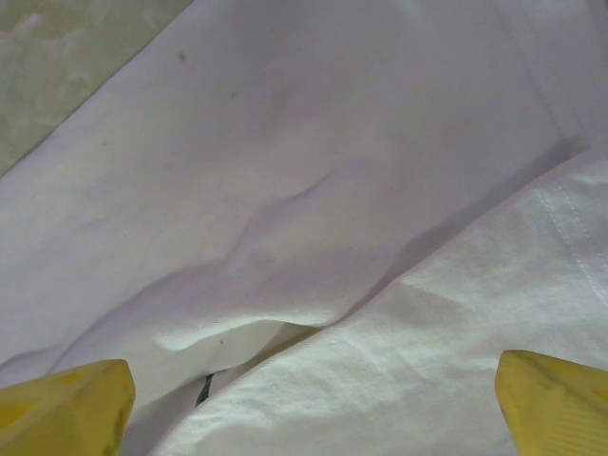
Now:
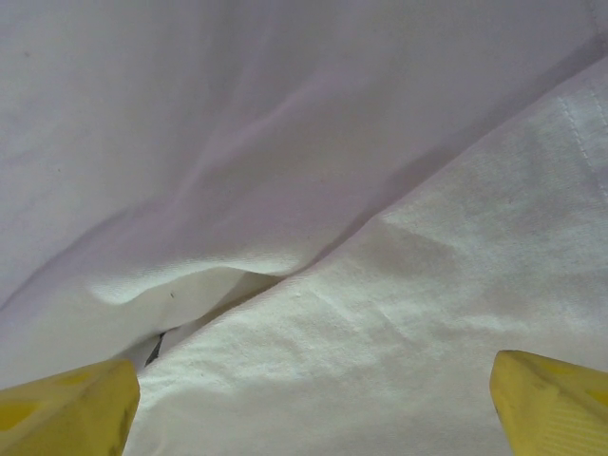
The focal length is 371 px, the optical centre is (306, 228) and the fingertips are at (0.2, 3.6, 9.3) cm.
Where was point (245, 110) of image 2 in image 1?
[286, 191]
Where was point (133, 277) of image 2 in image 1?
[194, 329]
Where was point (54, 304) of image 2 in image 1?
[120, 351]
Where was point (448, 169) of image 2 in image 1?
[453, 242]
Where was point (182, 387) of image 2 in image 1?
[228, 422]
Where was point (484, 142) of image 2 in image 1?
[480, 222]
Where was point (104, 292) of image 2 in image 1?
[167, 340]
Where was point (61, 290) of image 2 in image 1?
[126, 338]
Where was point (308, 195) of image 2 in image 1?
[341, 261]
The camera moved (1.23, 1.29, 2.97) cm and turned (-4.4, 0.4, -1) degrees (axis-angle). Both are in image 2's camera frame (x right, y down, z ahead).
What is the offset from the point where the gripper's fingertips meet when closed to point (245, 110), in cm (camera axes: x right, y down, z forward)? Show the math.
In image 1: (286, 191)
Lens distortion: small
Corrected for the turn = (286, 191) rotated by (4.4, -0.4, 1) degrees = (284, 162)
Disparity in y = 162 - 110 = 52 px
Pixels from centre = 162 - 228 = -66 px
Depth = (focal length * move down - pixels from centre * move ahead) / disparity = (371 * 1.29 - (-66) * 2.97) / 52 = (478.59 - (-196.02)) / 52 = 674.61 / 52 = 13.0 cm
Right of the camera = (x - centre x) * depth / focal length = (245 - 306) * 13.0 / 371 = -2.1 cm
Down from the camera = (y - centre y) * depth / focal length = (110 - 228) * 13.0 / 371 = -4.1 cm
From the fingertips = (right, down, depth) - fingertips = (-2.1, -4.1, 13.0) - (0.2, 3.6, 9.3) = (-2.3, -7.7, 3.7) cm
If I closed now, would that point be between the fingertips? no
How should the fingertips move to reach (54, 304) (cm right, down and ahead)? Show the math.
In image 1: (120, 351)
Lens distortion: small
Corrected for the turn = (120, 351) rotated by (4.4, -0.4, 1) degrees = (119, 317)
Disparity in x = 119 - 54 = 65 px
Pixels from centre = 119 - 306 = -187 px
Depth = (focal length * move right - pixels from centre * move ahead) / disparity = (371 * 1.23 - (-187) * 2.97) / 65 = (456.33 - (-555.39)) / 65 = 1011.72 / 65 = 15.6 cm
Right of the camera ≈ -10.8 cm
Down from the camera ≈ 3.2 cm
From the fingertips = (right, down, depth) - fingertips = (-10.8, 3.2, 15.6) - (0.2, 3.6, 9.3) = (-11.0, -0.4, 6.3) cm
If I closed now, would that point be between the fingertips? no
